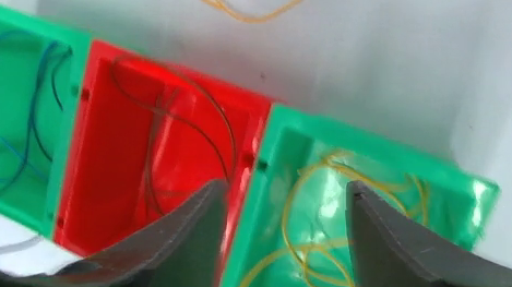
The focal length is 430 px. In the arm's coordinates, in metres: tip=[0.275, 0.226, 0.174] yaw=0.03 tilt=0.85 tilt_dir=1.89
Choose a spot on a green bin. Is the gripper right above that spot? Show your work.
Green bin: pixel (13, 38)
Going straight down, the gripper lands at: (356, 145)
Gap right in the picture ≈ -0.262 m
Gap up in the picture ≈ 0.082 m
Picture right, in the arm's axes = (cos(yaw), sin(yaw)) = (cos(0.03), sin(0.03)) = (1.000, 0.030)
Picture up, in the arm's axes = (-sin(yaw), cos(yaw)) = (-0.030, 1.000)
Move = gap right × picture right + gap up × picture up = -0.262 × (1.000, 0.030) + 0.082 × (-0.030, 1.000) = (-0.264, 0.074) m
New position = tip + move = (0.275, 0.226) + (-0.264, 0.074) = (0.011, 0.300) m
Length of the move = √((-0.264)² + 0.074²) = 0.274 m
Lined up (within 0.02 m)? 0.274 ≥ 0.02, so no
